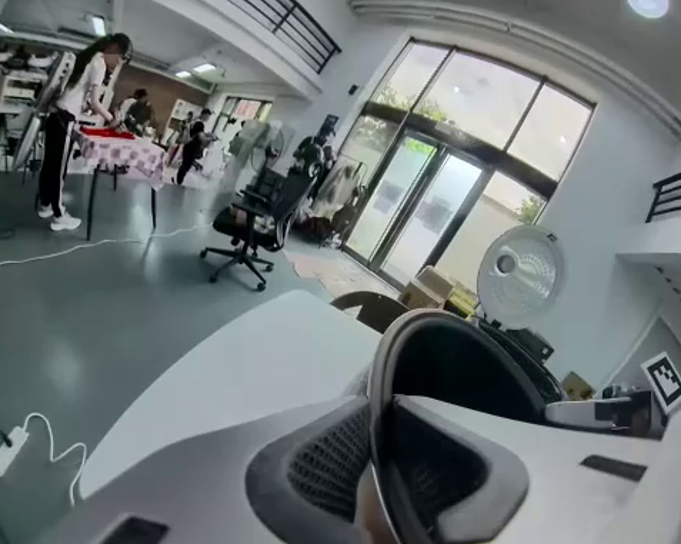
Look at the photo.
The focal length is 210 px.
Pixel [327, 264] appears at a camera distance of 331 centimeters.
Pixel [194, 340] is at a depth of 121 centimeters.
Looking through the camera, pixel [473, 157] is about 293 centimeters away.
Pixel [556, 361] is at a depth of 215 centimeters.
